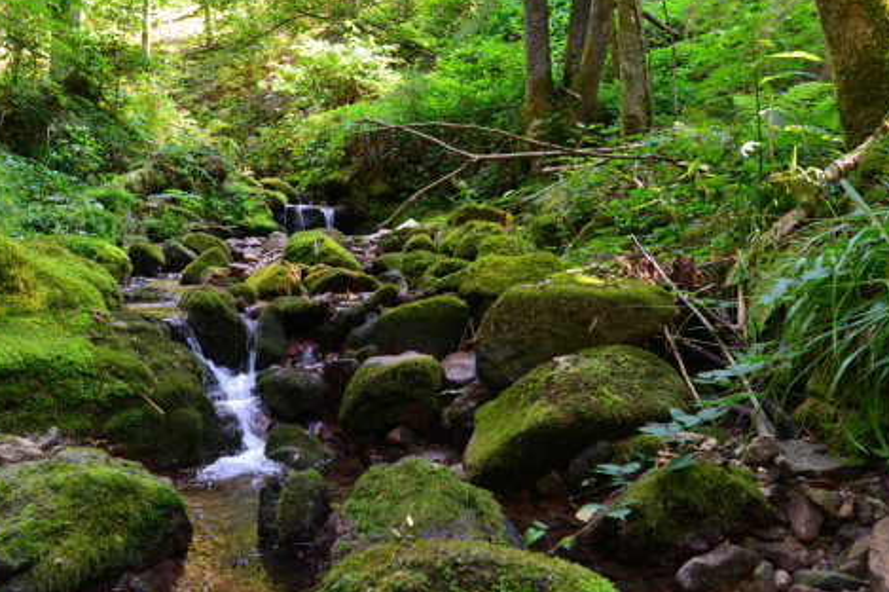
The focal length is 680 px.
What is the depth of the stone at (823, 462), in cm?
269.5
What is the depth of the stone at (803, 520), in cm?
250.6
